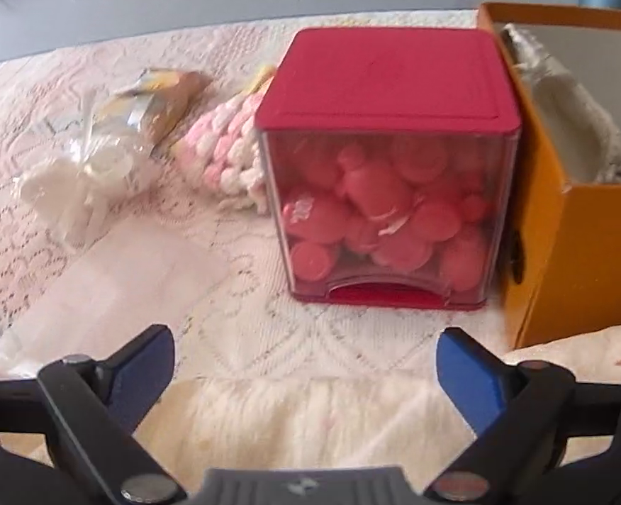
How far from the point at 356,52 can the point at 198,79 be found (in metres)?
0.243

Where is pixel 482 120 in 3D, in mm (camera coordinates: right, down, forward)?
(73, -55, 212)

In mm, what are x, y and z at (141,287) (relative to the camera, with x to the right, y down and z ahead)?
(-104, 23, 319)

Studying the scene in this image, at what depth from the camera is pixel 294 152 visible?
0.238m

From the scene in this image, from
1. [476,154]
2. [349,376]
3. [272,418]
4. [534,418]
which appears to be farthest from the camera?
[349,376]

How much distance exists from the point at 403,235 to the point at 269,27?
17.72 inches

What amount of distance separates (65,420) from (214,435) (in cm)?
12.5

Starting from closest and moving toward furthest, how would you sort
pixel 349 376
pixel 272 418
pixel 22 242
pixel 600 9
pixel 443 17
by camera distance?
pixel 272 418 → pixel 349 376 → pixel 600 9 → pixel 22 242 → pixel 443 17

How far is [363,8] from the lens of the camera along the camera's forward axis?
1.656 m

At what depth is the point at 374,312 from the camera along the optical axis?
0.954 feet

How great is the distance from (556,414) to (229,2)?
1836mm

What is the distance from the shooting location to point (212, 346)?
0.285 meters

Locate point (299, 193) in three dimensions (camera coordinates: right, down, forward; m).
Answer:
(-0.005, -0.029, 0.257)

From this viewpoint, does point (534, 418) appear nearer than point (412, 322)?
Yes

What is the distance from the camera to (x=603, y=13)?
0.992 feet

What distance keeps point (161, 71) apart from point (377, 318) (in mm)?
335

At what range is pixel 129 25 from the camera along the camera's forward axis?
1728mm

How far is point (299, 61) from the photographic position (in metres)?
0.267

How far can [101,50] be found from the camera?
0.626 metres

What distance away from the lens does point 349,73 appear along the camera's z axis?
9.85 inches

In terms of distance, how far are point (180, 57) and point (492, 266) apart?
0.450 metres

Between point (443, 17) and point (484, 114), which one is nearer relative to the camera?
point (484, 114)

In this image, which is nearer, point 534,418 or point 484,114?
point 534,418
